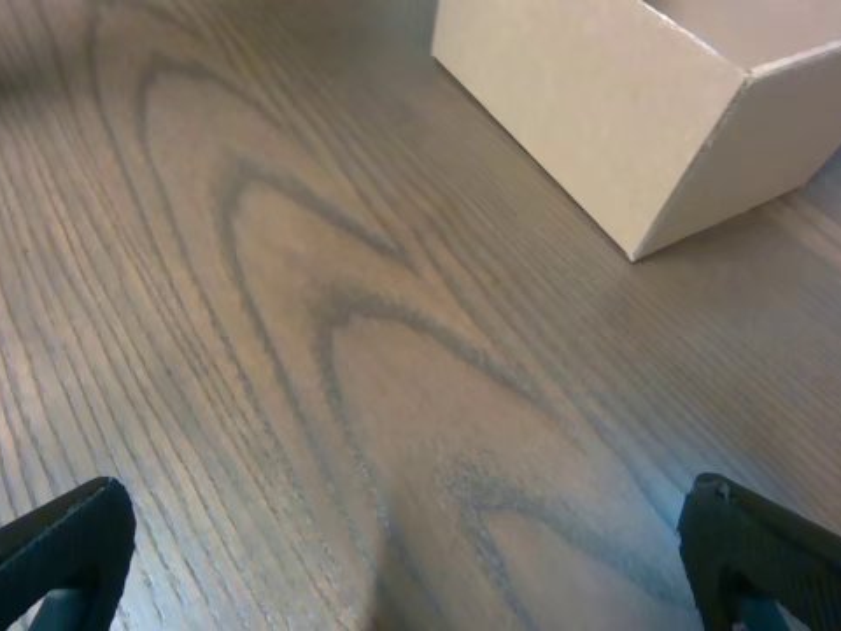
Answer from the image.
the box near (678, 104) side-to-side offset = 4 inches to the right
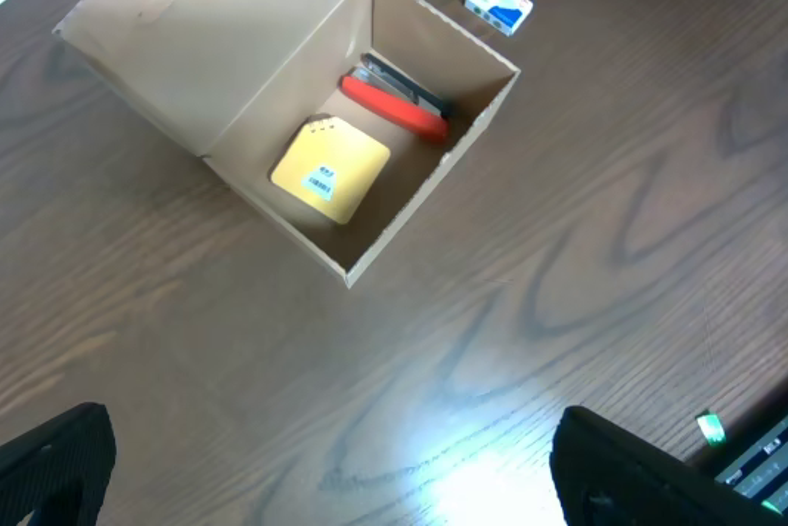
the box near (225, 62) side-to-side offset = 3 inches to the left
